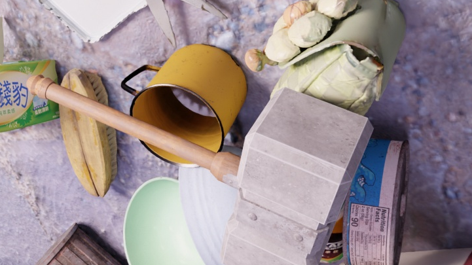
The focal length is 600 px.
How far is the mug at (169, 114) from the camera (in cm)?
63.3
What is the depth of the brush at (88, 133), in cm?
75.9
